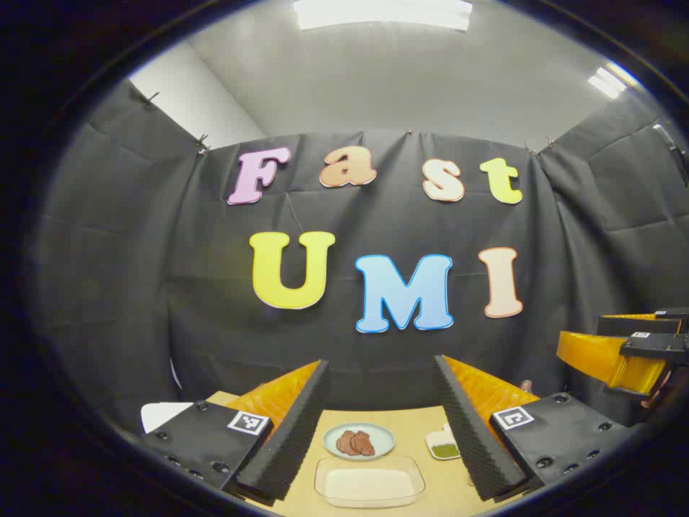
Tell me whether the spot at (x=464, y=118) is closer to the camera than the spot at (x=517, y=264). Yes or no?
Answer:
No
How much distance lies between the spot at (x=297, y=235) and the spot at (x=464, y=118), point to point? A rough figure will do. Say it as you would aloud.
Answer:
Two hundred thirty-six centimetres
Is the spot at (x=297, y=235) nearer to the camera than the spot at (x=448, y=311), or the other way round?
Answer:
The spot at (x=448, y=311)
From where this photo was taken, how far away is the spot at (x=418, y=382)? A rough figure will do. Say it as you would aloud.
Answer:
Seventy-three centimetres
